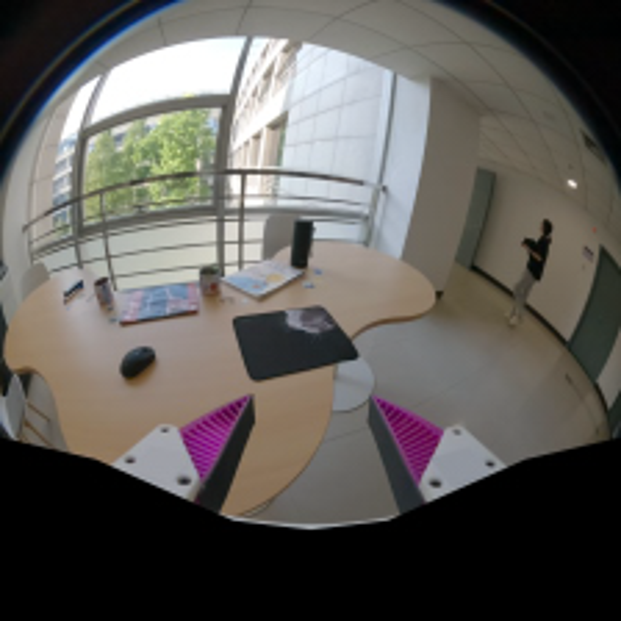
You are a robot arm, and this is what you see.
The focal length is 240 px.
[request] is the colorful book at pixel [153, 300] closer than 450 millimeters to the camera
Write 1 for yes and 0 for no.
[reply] 0
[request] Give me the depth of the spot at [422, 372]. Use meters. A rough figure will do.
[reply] 1.65 meters
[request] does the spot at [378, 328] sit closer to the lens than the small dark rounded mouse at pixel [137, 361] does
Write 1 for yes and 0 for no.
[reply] 0
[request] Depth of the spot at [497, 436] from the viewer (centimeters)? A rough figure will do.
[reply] 111 centimeters
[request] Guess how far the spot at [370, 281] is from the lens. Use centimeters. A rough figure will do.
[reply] 103 centimeters
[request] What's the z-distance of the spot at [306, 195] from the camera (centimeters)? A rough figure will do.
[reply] 213 centimeters
